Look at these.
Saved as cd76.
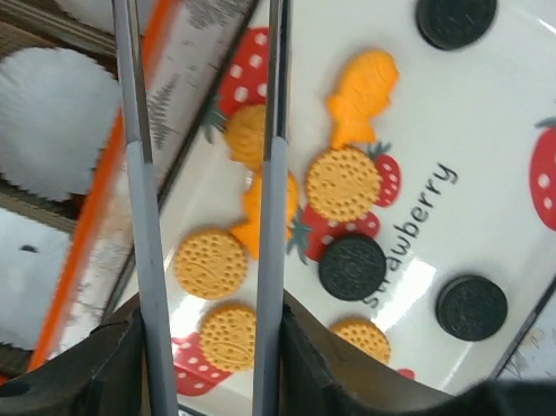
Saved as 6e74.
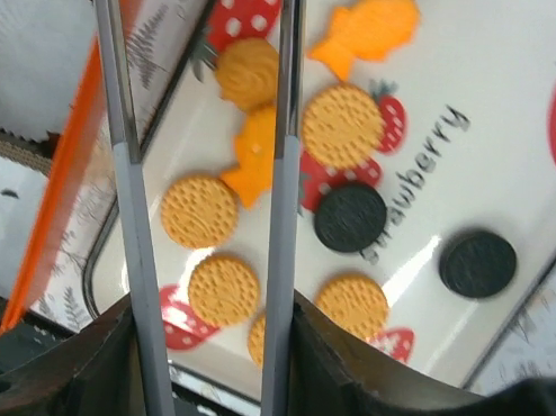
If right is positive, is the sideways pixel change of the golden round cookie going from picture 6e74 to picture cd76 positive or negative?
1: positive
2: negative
2: negative
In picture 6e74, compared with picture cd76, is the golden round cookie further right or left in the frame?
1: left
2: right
2: right
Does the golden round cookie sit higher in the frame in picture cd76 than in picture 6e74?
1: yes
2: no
2: no
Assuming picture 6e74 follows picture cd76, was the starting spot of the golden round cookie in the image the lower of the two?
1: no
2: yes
2: yes
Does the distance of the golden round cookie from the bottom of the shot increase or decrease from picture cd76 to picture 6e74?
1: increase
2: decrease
1: increase
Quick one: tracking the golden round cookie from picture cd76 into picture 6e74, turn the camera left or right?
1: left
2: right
2: right
